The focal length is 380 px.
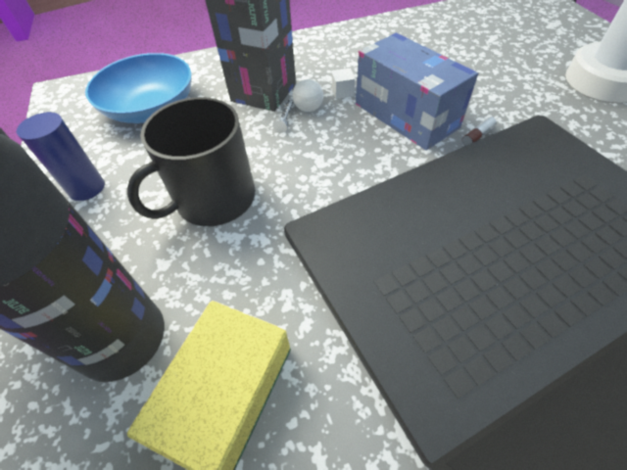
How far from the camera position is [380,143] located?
0.462m

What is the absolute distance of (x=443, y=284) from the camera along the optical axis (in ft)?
1.087

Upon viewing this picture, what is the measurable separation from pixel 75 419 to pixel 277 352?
6.50 inches

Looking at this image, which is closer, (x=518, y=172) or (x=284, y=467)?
(x=284, y=467)

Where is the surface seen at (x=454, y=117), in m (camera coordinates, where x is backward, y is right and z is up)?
(-0.443, 0.164, 0.136)

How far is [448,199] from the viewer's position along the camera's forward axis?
0.390 meters

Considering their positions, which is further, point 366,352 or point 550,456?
point 366,352

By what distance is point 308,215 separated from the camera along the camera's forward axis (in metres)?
0.384

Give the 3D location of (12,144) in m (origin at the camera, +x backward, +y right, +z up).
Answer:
(-0.186, -0.147, 0.044)

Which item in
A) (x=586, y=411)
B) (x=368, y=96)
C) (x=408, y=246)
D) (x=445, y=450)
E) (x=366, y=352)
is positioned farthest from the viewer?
(x=368, y=96)

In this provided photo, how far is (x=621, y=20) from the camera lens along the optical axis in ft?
1.464

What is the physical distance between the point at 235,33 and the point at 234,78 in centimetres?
6.1

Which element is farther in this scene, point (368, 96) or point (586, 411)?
point (368, 96)

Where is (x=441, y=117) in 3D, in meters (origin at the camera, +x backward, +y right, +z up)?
(-0.421, 0.141, 0.131)

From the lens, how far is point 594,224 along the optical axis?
36.2 cm

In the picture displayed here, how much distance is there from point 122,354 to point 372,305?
7.84 inches

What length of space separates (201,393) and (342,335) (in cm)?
12.0

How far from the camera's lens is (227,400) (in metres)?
0.256

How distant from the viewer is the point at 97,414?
292 millimetres

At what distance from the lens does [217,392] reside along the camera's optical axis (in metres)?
0.260

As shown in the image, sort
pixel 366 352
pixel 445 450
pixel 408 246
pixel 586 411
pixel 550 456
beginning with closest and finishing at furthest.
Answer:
1. pixel 550 456
2. pixel 586 411
3. pixel 445 450
4. pixel 366 352
5. pixel 408 246

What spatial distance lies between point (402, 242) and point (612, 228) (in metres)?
0.200

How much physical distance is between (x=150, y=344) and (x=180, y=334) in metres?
0.027
